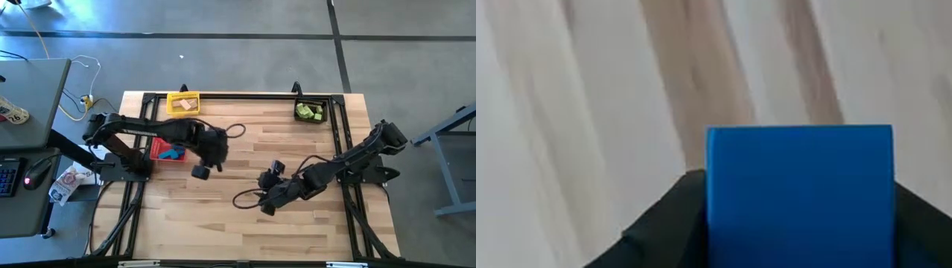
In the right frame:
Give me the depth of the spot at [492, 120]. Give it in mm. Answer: roughly 298 mm
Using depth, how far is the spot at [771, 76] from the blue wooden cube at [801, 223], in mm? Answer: roughly 198 mm
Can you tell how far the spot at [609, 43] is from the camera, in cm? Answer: roughly 28.5 cm
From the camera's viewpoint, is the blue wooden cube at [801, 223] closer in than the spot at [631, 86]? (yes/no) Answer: yes
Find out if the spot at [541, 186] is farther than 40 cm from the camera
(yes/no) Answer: no
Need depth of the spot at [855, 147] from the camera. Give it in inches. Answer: roughly 3.2 in
